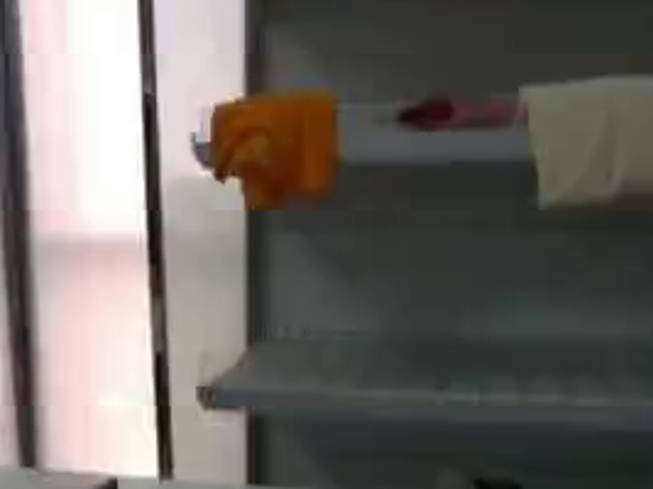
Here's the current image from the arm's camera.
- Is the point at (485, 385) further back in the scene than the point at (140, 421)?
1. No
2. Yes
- 1. No
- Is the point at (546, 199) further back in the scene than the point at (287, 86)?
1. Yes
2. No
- 2. No
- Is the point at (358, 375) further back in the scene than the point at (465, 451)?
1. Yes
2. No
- 2. No
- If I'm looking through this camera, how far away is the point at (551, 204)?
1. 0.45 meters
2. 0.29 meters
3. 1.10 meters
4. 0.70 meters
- 3. 1.10 meters
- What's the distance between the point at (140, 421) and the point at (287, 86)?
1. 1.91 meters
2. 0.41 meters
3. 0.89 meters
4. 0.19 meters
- 3. 0.89 meters
